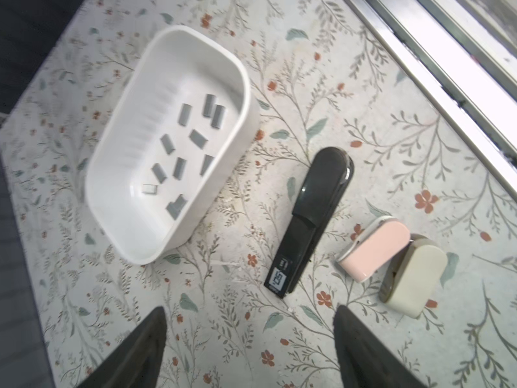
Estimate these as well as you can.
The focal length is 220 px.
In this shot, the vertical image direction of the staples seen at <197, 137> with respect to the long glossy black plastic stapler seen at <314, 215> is up.
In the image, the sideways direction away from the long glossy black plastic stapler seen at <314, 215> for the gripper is left.
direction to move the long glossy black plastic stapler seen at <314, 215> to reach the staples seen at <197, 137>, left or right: left
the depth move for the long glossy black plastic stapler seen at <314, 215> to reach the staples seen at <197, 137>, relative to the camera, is farther
